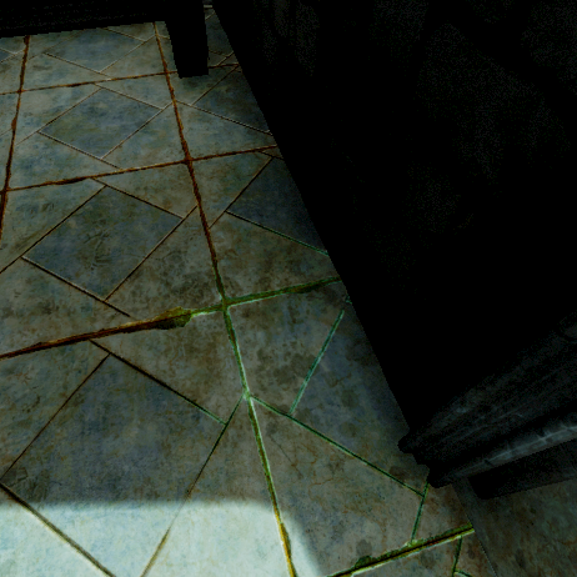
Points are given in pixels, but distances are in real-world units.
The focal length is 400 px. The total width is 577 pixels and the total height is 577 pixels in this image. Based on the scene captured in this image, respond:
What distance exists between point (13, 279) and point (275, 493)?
175cm

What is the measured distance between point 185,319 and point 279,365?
0.54m

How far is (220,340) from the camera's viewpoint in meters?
2.01

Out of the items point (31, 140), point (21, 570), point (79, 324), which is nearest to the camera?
point (21, 570)

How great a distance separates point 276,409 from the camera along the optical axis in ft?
6.09

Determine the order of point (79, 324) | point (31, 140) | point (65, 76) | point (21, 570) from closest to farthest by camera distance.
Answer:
point (21, 570), point (79, 324), point (31, 140), point (65, 76)

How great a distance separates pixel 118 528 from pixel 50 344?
904mm

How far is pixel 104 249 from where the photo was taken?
225 centimetres

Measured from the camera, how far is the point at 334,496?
66.8 inches

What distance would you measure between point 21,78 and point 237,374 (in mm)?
3238

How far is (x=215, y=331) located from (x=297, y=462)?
2.34 ft

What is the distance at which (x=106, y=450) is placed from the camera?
1.70 m

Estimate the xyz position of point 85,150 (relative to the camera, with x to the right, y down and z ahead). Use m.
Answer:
(-1.46, -0.99, 2.69)

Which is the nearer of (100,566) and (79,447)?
(100,566)

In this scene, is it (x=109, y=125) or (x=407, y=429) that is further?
(x=109, y=125)

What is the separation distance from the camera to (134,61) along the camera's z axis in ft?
11.0

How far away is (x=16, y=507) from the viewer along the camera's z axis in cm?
157

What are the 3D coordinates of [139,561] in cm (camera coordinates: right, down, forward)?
(-56, 100, 152)

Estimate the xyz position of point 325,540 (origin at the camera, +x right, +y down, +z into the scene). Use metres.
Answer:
(0.13, 0.95, 1.62)

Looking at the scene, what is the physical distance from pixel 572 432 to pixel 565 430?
1 cm

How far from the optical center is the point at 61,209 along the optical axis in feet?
7.82

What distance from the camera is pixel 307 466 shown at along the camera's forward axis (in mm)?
1744

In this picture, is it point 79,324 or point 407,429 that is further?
point 79,324
